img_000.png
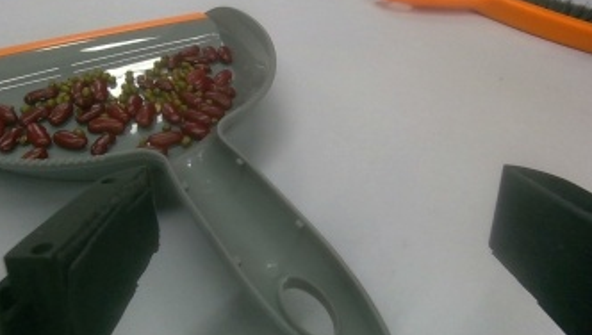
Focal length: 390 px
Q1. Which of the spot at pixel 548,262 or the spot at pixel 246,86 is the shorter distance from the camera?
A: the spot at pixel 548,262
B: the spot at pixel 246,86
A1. A

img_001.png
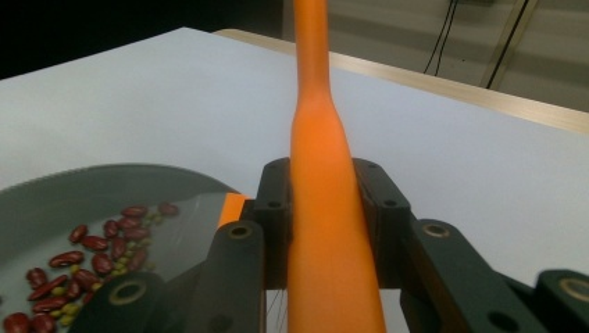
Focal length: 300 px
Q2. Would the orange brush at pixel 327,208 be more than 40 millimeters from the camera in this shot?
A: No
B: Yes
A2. B

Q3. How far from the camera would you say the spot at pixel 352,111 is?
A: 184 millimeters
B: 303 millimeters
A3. B

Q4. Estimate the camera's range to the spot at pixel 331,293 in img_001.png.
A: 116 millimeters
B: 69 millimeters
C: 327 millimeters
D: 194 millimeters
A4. B

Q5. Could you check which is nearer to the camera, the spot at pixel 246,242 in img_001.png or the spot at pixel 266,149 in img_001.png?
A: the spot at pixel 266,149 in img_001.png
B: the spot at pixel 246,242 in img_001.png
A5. B

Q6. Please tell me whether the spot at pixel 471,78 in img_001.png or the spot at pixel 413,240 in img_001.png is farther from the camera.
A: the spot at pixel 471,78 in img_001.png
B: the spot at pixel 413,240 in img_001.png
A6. A

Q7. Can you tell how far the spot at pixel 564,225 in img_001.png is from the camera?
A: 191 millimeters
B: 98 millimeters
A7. A

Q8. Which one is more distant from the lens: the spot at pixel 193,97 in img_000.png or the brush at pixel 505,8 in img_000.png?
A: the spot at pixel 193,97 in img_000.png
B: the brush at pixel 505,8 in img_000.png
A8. B

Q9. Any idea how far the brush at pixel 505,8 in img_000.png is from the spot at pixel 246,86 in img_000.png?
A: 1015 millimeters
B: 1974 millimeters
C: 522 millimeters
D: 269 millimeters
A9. D

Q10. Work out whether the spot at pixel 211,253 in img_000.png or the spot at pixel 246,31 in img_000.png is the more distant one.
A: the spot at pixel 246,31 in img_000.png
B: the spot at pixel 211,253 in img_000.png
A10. A

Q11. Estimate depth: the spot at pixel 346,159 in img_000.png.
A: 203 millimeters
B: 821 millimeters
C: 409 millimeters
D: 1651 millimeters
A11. A

